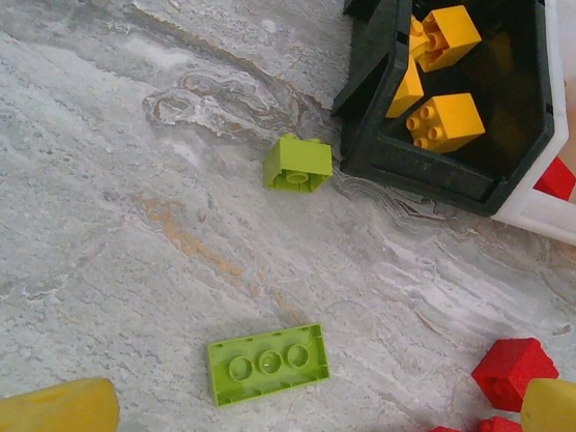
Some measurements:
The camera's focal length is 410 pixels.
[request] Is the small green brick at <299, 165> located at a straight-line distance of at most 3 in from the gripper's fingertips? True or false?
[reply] false
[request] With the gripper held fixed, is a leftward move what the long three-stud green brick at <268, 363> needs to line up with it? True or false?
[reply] false
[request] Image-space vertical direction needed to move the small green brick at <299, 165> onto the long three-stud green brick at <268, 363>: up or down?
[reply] down
